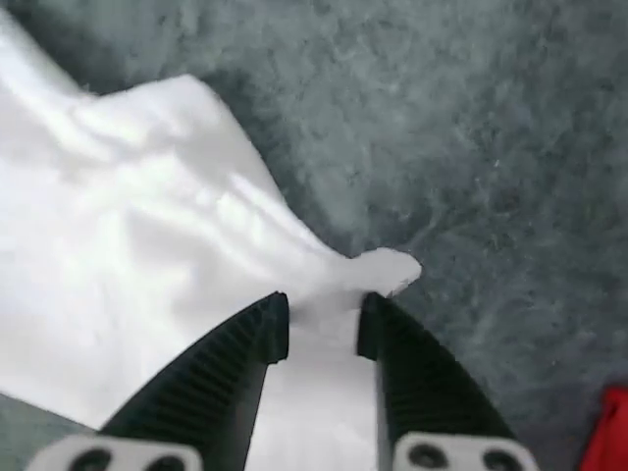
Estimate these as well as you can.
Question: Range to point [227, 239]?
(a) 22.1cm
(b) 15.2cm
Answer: b

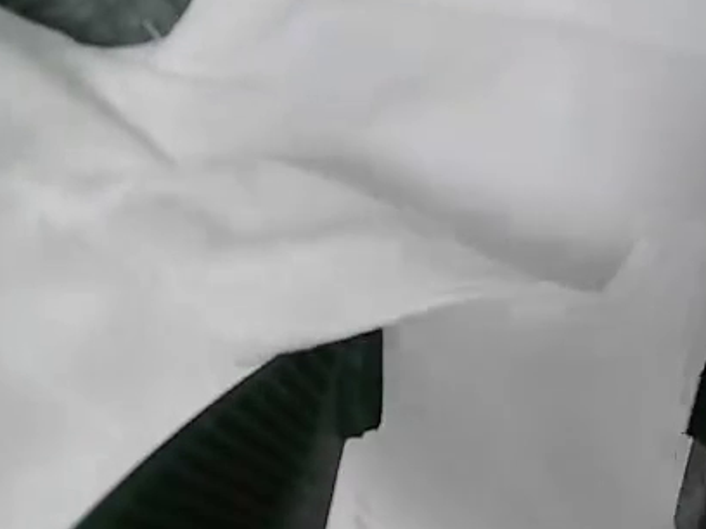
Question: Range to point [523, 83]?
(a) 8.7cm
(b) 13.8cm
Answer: b

